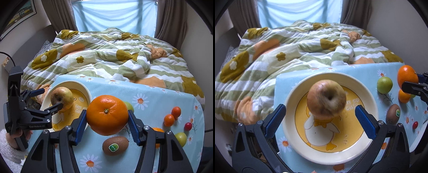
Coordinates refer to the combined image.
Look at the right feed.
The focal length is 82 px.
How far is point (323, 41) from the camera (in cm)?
55.7
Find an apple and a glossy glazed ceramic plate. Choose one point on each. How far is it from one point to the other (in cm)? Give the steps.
Apple: pixel (326, 99), depth ≈ 12.5 cm
Glossy glazed ceramic plate: pixel (365, 93), depth ≈ 17.1 cm
Gap across the image ≈ 9.6 cm
Depth gap = 17.1 − 12.5 = 4.6 cm
Distance = √(gap across the image² + depth gap²) = √(9.6² + 4.6²) = 10.6 cm
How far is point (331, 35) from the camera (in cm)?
70.8
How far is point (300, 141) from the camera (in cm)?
12.5
